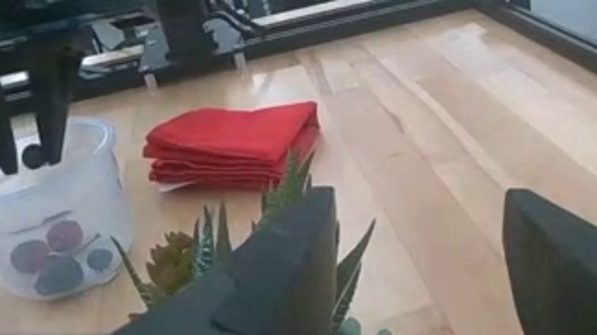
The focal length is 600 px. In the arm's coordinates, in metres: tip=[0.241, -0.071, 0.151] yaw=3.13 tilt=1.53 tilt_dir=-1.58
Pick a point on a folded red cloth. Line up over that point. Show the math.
Folded red cloth: pixel (234, 140)
Spot straight below the gripper: below the image
Offset right in the image ≈ -0.141 m
Offset up in the image ≈ 0.347 m
Image right, in the arm's axes = (cos(yaw), sin(yaw)) = (cos(3.13), sin(3.13)) = (-1.000, 0.012)
Image up, in the arm's axes = (-sin(yaw), cos(yaw)) = (-0.012, -1.000)
Move = offset right · image right + offset up · image up = -0.141 · (-1.000, 0.012) + 0.347 · (-0.012, -1.000) = (0.137, -0.349) m
New position = tip + move = (0.241, -0.071) + (0.137, -0.349) = (0.378, -0.420) m
Length of the move = √(0.137² + (-0.349)²) = 0.375 m
Lined up before moving (within 0.02 m)? 0.375 ≥ 0.02, so no
